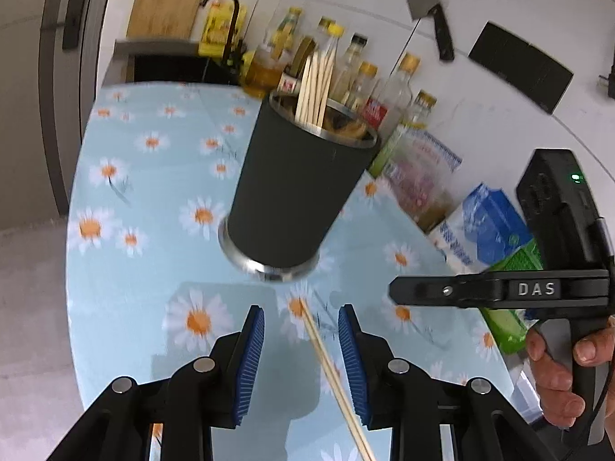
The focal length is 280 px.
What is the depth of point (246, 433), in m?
0.175
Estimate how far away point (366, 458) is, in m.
0.185
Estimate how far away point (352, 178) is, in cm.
22.4
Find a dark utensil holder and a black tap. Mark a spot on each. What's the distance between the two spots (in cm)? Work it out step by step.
Dark utensil holder: at (296, 185), depth ≈ 21.3 cm
Black tap: at (232, 30), depth ≈ 75.3 cm
Gap across the image ≈ 75.7 cm
Depth gap = 75.3 - 21.3 = 54.0 cm
Straight-line distance = √(gap across the image² + depth gap²) = √(75.7² + 54.0²) = 93.0 cm
